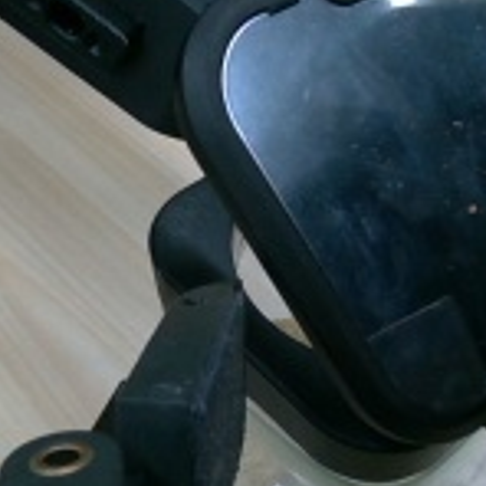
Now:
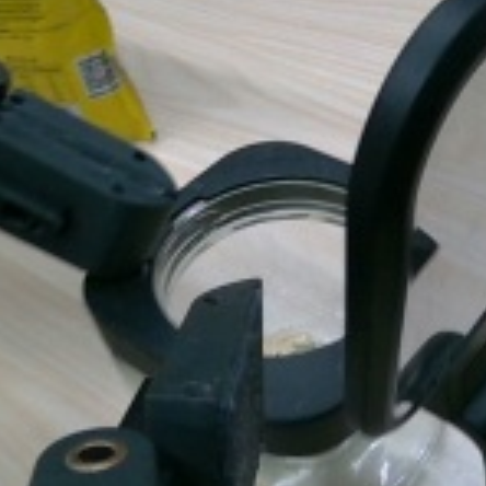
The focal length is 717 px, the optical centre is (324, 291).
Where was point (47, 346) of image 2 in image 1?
[75, 267]
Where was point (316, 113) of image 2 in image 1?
hidden
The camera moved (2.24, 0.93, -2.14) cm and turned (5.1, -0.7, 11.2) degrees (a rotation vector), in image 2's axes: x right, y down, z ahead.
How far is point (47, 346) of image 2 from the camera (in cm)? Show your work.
In image 1: (75, 267)
Lens distortion: small
Corrected for the turn = (75, 267) rotated by (-5.1, 0.7, -11.2) degrees = (90, 378)
Shift in x = 90 − 47 = 43 px
Pixels from centre = 90 − 324 = -234 px
Depth = (focal length × move right − pixels from centre × move ahead) / shift = (717 × 2.24 − (-234) × (-2.14)) / 43 = (1606.08 − 500.76) / 43 = 1105.32 / 43 = 25.7 cm
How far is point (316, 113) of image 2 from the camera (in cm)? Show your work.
In image 1: hidden, so can't triangulate
Depth by eye ≈ 34.5 cm
